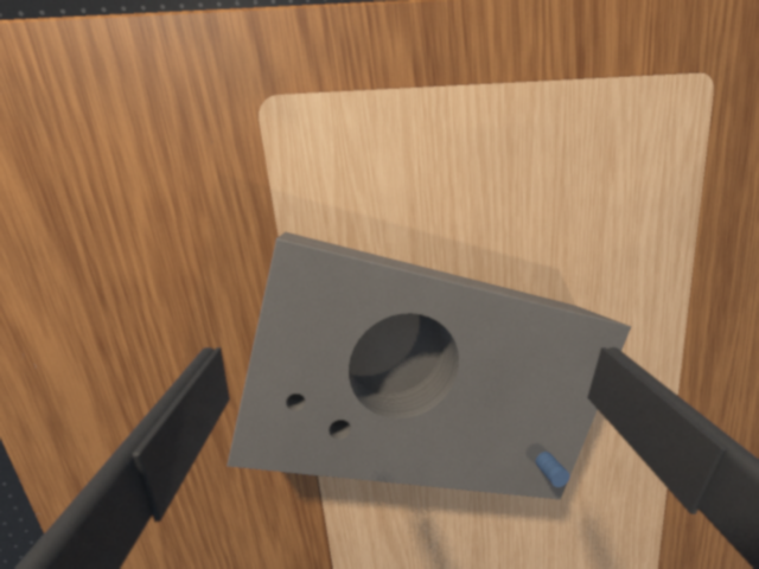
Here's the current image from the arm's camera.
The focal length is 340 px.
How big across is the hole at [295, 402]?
0.8 centimetres

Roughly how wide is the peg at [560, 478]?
1.0 centimetres

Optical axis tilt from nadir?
16°

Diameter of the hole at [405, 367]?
5.1 centimetres

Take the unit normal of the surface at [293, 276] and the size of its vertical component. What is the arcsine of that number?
90°

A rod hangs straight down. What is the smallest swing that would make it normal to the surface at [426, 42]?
0°

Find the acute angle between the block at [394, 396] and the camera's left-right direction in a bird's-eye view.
15°

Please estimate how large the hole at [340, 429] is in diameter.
1.0 centimetres

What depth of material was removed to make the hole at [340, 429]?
1.2 centimetres

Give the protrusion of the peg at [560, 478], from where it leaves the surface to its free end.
1.3 centimetres

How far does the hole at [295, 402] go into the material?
0.9 centimetres

